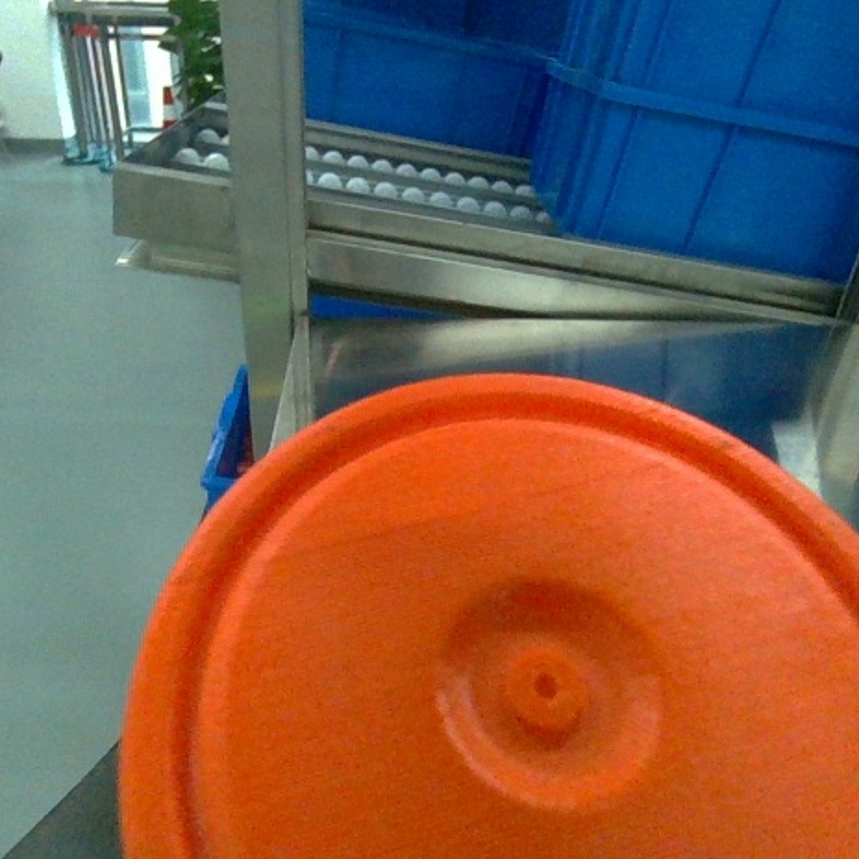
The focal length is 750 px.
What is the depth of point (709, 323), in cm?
75.6
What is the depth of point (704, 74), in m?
0.73
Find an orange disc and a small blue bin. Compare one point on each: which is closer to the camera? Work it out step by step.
Orange disc: pixel (506, 617), depth: about 8.1 cm
Small blue bin: pixel (378, 76), depth: about 114.5 cm
Comparison: 8.1 < 114.5
Closer: orange disc
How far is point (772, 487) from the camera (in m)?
0.09
